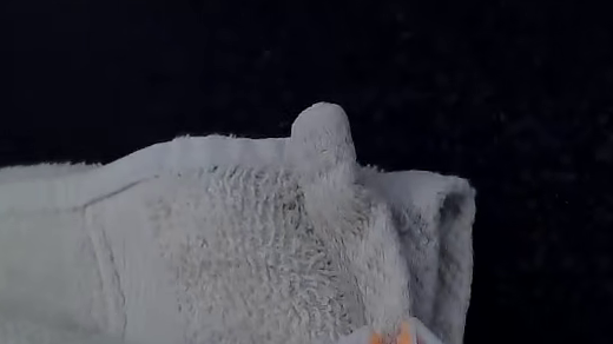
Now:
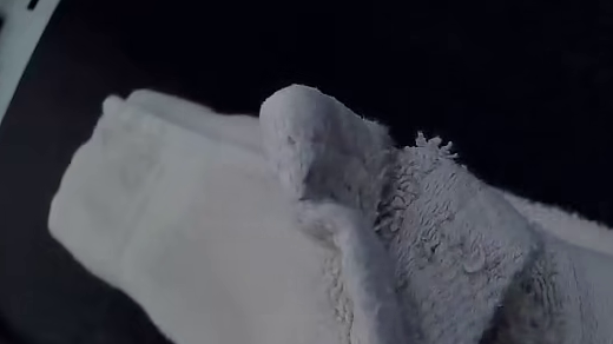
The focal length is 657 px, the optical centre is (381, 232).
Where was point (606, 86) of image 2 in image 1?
[22, 77]
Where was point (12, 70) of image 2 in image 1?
out of view
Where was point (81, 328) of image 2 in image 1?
out of view
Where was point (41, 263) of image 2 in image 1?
out of view
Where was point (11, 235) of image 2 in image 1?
out of view
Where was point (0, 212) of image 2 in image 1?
out of view
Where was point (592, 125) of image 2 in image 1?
[12, 108]
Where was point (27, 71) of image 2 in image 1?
out of view
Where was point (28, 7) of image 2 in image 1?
out of view
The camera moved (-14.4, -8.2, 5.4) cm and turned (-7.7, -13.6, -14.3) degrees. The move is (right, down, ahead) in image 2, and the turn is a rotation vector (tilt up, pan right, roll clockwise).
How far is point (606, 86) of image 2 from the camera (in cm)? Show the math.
In image 1: (22, 77)
Lens distortion: too large to triangulate
Estimated depth ≈ 19.1 cm
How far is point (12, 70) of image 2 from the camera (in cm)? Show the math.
In image 1: out of view, so can't triangulate
Estimated depth ≈ 55.6 cm
